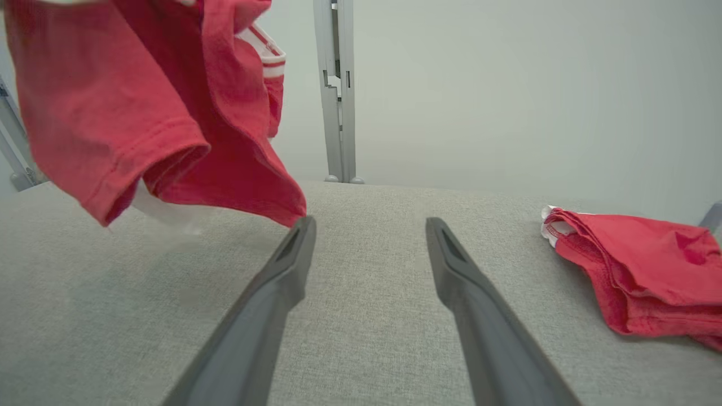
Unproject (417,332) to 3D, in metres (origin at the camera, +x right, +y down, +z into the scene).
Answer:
(0.044, 0.101, 0.211)

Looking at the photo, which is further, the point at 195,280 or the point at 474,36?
the point at 474,36

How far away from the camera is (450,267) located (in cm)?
8.0

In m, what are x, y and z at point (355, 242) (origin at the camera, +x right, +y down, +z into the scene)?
(-0.005, 0.045, 0.301)

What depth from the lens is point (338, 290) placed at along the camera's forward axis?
0.245 meters

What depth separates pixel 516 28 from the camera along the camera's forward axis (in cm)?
54.0

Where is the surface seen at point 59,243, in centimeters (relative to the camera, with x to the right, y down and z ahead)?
(-35.1, 5.0, 30.7)

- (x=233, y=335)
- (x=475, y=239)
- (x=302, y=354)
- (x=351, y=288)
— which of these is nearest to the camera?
(x=233, y=335)

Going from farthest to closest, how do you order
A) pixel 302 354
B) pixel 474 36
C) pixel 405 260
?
pixel 474 36, pixel 405 260, pixel 302 354

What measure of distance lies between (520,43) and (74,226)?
0.802m

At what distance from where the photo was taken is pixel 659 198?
661 millimetres

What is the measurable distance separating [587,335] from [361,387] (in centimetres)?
17.7

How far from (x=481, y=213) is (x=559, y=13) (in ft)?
1.547

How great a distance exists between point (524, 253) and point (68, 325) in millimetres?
423

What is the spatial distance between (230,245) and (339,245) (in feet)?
0.384

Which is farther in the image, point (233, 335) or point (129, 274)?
point (129, 274)

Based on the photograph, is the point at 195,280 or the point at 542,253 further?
the point at 542,253

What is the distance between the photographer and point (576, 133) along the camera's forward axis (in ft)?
2.033

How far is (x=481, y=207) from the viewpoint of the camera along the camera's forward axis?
1.208 ft

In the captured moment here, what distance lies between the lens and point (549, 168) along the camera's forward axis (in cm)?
66.8

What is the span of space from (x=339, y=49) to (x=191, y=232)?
1.618 feet

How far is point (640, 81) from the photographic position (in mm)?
548

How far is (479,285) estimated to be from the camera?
73mm
